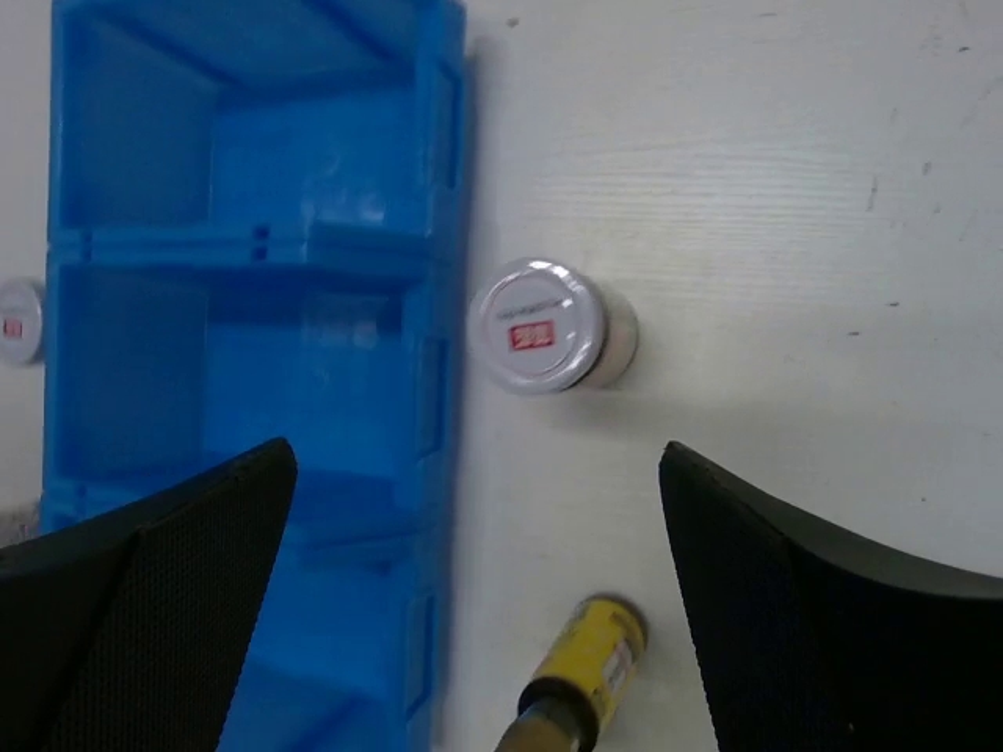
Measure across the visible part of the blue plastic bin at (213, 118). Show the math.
True span: about 24.7 cm
Edge pixels: (54, 122), (461, 122)
Apparent span = 461 - 54 = 407 px
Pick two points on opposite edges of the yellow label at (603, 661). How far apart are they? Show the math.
True span: about 4.1 cm
Edge pixels: (561, 635), (630, 679)
Apparent span = sqrt((630 - 561)^2 + (679 - 635)^2) = 82 px
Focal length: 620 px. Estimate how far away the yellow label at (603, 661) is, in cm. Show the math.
Distance = focal length * true span / apparent span = 620 * 4.1 / 82 = 31.0 cm
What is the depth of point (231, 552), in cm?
11.4
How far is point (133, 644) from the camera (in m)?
0.084
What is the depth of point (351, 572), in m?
0.423
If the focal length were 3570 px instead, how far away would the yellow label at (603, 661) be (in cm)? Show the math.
Distance = focal length * true span / apparent span = 3570 * 4.1 / 82 = 178.5 cm
